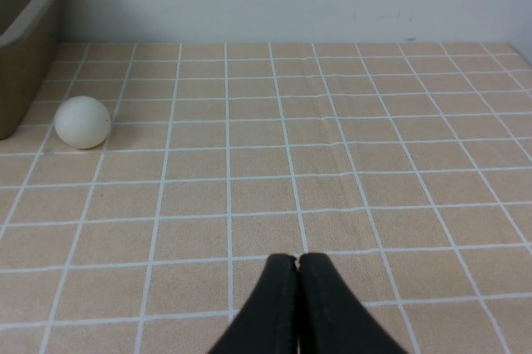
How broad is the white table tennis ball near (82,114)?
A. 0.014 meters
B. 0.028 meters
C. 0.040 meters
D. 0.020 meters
C

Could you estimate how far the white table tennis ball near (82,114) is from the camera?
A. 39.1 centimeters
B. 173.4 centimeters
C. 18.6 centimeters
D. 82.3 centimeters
A

